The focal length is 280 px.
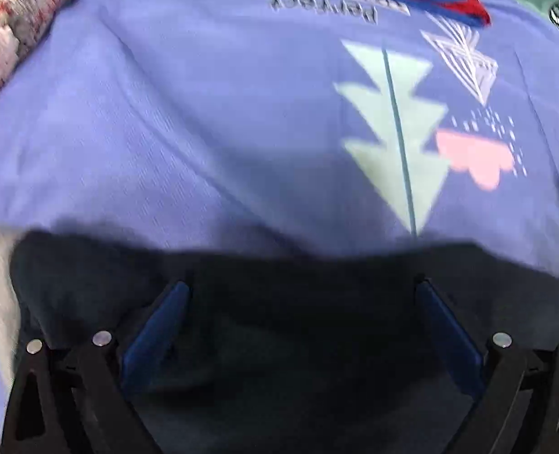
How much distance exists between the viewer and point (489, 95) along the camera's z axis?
0.195 meters

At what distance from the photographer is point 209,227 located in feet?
0.492

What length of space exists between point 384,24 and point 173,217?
24.5 centimetres

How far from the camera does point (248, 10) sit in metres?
0.190

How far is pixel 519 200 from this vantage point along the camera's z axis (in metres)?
0.167

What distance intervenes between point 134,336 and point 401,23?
0.307 meters

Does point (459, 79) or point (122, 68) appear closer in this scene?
point (122, 68)

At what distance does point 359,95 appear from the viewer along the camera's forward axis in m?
0.181

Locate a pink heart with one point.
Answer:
(478, 159)

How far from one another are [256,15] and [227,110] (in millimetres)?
108

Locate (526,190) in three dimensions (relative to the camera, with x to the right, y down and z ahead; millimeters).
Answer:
(213, -27, 170)

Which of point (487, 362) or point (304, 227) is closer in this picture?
point (487, 362)

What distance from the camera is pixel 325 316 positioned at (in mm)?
115

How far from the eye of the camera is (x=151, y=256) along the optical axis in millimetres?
140

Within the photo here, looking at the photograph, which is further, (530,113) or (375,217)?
(530,113)

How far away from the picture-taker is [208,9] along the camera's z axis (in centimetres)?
18.9

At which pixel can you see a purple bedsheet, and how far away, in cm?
(211,118), 16.7 cm

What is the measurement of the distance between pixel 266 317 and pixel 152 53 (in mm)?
212

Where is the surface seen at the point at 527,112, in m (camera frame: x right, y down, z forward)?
(0.272, -0.120, 0.195)
